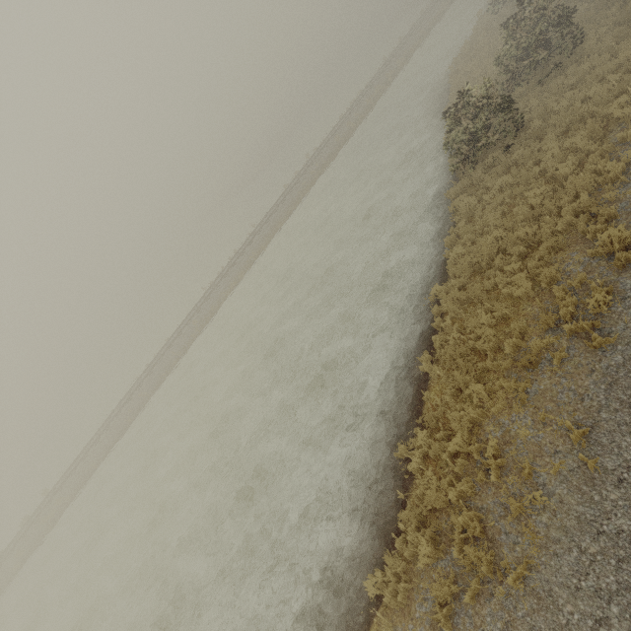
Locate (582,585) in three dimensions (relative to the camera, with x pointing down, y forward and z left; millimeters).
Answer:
(4527, 5297, -4478)

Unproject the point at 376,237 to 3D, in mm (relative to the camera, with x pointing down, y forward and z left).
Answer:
(-4402, 17719, -3405)

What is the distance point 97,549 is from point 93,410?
1099 inches

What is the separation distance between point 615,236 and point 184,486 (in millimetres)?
19803

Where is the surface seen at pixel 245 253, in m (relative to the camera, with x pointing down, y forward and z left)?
(-6.11, 31.30, 6.90)

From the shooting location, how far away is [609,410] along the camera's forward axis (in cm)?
636

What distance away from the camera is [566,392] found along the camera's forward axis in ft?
23.1

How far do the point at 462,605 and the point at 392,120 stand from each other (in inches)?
1228

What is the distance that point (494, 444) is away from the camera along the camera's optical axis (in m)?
7.04

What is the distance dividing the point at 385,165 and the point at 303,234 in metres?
8.14

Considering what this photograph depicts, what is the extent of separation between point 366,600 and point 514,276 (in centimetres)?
964

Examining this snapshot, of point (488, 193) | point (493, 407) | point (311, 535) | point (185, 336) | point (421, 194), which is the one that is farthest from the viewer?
point (185, 336)

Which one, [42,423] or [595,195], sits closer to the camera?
[595,195]

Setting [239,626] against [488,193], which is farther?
[488,193]

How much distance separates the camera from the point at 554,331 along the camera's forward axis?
314 inches

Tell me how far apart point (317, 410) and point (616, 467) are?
29.2 feet

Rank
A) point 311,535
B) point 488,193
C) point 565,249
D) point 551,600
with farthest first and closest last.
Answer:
point 488,193, point 311,535, point 565,249, point 551,600

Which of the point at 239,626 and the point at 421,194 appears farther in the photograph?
the point at 421,194

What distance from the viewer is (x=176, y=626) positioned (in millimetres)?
11289

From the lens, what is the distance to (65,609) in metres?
17.3
